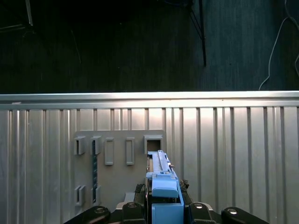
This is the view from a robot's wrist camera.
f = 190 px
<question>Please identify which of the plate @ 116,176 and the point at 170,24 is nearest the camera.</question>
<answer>The plate @ 116,176</answer>
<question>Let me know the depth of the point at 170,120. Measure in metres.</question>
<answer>Approximately 0.429 metres</answer>
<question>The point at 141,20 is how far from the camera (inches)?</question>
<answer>Approximately 49.3 inches</answer>
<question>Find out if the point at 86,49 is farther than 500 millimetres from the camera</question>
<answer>Yes</answer>
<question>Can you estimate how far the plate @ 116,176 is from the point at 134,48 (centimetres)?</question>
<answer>Approximately 101.8 centimetres</answer>
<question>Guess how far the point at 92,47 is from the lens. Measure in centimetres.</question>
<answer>Approximately 124.9 centimetres</answer>
